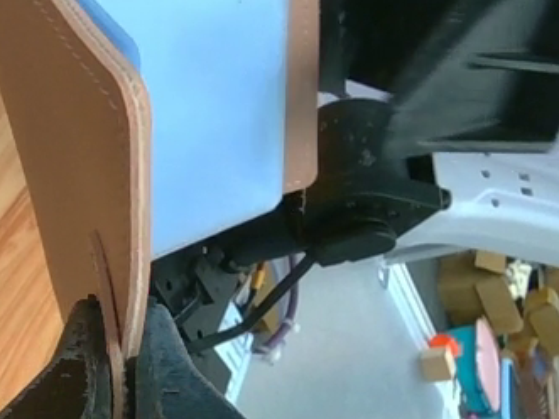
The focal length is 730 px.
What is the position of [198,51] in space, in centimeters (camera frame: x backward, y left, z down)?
(-16.0, 1.8, -3.4)

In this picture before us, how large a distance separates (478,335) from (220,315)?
393.6 centimetres

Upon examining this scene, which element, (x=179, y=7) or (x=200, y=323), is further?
(x=200, y=323)

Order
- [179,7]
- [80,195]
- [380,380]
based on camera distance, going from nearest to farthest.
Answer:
[80,195] → [179,7] → [380,380]

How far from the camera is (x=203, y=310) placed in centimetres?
45.2

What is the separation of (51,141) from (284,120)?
71mm

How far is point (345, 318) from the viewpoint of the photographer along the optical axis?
2.304 feet

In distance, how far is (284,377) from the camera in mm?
558

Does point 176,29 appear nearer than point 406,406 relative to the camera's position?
Yes

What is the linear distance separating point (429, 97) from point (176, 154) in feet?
0.215

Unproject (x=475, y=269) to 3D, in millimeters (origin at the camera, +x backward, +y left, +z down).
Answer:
(-4398, -1071, 343)

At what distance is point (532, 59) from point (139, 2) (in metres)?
0.112

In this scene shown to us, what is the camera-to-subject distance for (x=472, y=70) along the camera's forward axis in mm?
197

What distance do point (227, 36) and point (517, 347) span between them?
4591 mm

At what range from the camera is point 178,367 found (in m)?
0.106

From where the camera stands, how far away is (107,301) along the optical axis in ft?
0.387

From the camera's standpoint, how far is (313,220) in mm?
444

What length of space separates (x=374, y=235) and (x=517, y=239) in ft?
0.343

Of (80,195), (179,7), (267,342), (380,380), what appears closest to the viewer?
(80,195)

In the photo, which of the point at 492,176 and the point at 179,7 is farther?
the point at 492,176

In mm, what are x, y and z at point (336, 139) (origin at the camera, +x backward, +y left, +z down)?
(-432, -30, -40)

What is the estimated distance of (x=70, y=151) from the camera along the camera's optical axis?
0.397 feet

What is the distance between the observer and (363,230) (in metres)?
0.434
